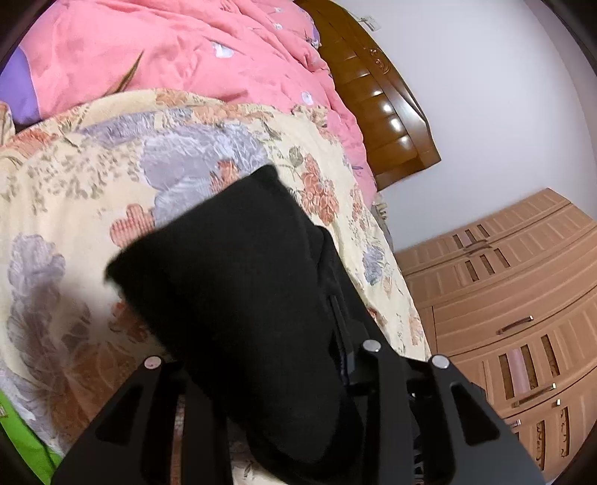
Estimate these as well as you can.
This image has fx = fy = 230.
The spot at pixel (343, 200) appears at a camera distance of 406 mm.
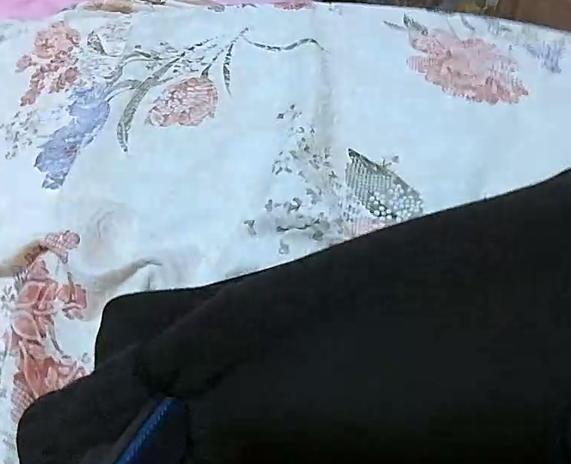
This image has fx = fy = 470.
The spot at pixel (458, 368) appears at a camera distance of 99 mm.
